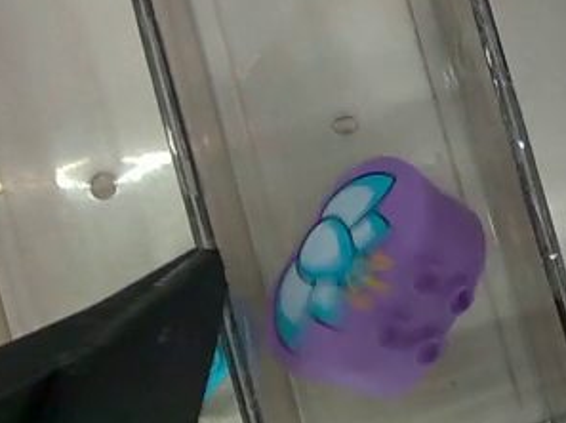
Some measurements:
Which sits closer to the camera, the spot at pixel (x=393, y=120) or the rounded purple brick at (x=378, y=281), in this frame?

The rounded purple brick at (x=378, y=281).

Let me check the distance from the spot at pixel (x=260, y=4) to the rounded purple brick at (x=378, y=281). (Unit: cm)

10.0 cm.

Which has more distance from the camera: the spot at pixel (x=309, y=124) or the spot at pixel (x=149, y=282)?

The spot at pixel (x=309, y=124).

From where this photo was taken, how far away is the spot at pixel (x=538, y=90) in cm?

23.0 cm.

I'd like to know which is nearer the camera: the spot at pixel (x=180, y=168) or the spot at pixel (x=178, y=307).

The spot at pixel (x=178, y=307).

In this picture, how far from the camera is the spot at pixel (x=260, y=4) in cm?

24.0 cm.

Compute the norm of the vector from the spot at pixel (x=309, y=124) to the spot at pixel (x=149, y=282). (Unit: cm)

11.9 cm.

